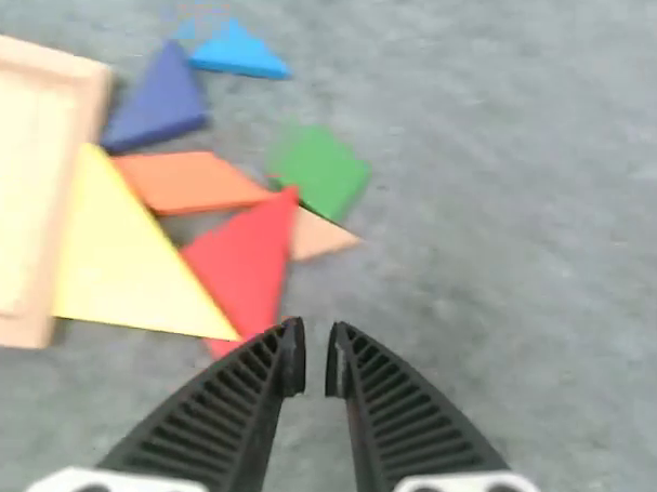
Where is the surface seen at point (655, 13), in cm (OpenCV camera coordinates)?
(24.2, -17.3, 35.3)

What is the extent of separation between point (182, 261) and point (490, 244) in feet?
0.501

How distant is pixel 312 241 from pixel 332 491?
0.343 ft

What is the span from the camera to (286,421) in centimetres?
20.3

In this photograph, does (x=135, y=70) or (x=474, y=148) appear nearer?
(x=135, y=70)

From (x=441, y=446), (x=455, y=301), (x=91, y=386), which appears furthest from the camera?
(x=455, y=301)

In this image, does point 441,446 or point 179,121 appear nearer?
point 441,446

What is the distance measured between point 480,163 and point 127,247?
182 millimetres

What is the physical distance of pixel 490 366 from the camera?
23.4 centimetres

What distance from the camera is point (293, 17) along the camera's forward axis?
0.831ft

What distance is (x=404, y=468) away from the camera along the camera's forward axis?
0.078m

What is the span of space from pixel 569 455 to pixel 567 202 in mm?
135

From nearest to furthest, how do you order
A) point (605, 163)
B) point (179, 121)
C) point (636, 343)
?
point (179, 121)
point (636, 343)
point (605, 163)

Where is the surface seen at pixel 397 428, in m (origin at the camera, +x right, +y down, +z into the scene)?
(0.013, 0.034, 0.090)

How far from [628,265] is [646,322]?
33 millimetres

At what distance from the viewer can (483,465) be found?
7.9cm

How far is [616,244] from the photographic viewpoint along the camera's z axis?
0.278m

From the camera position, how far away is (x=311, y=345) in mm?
213

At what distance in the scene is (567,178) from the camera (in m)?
0.281

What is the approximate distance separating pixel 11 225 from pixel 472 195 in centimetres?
20.9

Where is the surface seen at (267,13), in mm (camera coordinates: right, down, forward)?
(-31, -118, 249)

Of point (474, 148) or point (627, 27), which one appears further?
point (627, 27)

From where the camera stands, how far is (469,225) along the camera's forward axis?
25.1 cm
